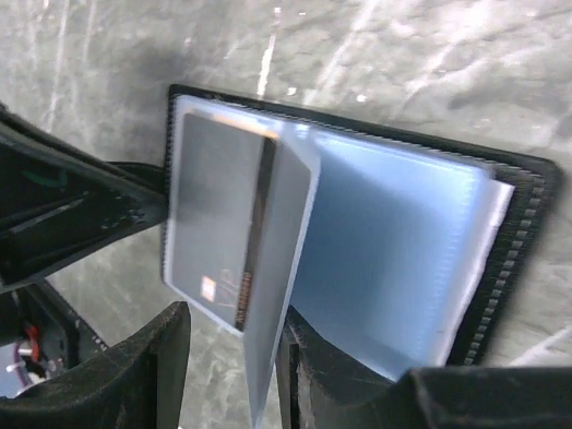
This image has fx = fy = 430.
[INFO] forward reach from the jaw tips to the card holder near [420, 229]: 7mm
[INFO] L/R of the card holder near [420, 229] w.r.t. gripper: Right
